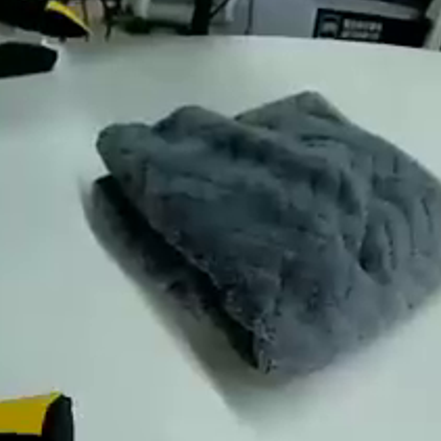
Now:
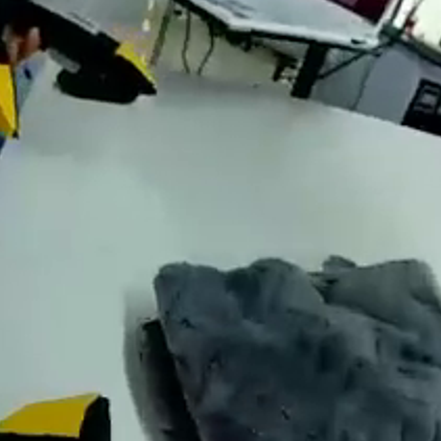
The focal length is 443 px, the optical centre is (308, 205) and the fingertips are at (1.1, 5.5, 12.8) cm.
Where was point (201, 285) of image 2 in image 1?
[132, 132]
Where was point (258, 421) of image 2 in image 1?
[187, 187]
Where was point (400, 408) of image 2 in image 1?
[305, 166]
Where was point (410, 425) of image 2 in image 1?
[318, 178]
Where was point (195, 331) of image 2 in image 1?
[131, 154]
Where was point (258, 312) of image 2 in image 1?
[179, 136]
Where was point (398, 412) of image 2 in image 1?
[305, 171]
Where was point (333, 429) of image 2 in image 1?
[249, 182]
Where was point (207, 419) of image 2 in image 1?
[150, 201]
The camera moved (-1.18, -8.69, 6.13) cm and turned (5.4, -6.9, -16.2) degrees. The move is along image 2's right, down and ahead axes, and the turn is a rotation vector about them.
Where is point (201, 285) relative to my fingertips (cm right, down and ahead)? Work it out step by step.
In image 1: (132, 132)
Lens distortion: too large to triangulate
Depth by eye ≈ 21.9 cm
Right of the camera ≈ -5.4 cm
Down from the camera ≈ 4.1 cm
Offset = (right, down, depth) − fingertips = (-5.4, 4.1, 21.9) − (1.1, 5.5, 12.8) = (-6.5, -1.4, 9.1) cm
Would closing now pinch that exact spot? no
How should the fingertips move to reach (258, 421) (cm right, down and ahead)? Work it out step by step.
In image 1: (187, 187)
Lens distortion: too large to triangulate
Depth by eye ≈ 16.2 cm
Right of the camera ≈ -2.0 cm
Down from the camera ≈ 8.7 cm
Offset = (right, down, depth) − fingertips = (-2.0, 8.7, 16.2) − (1.1, 5.5, 12.8) = (-3.1, 3.2, 3.4) cm
Would closing now pinch that exact spot? no
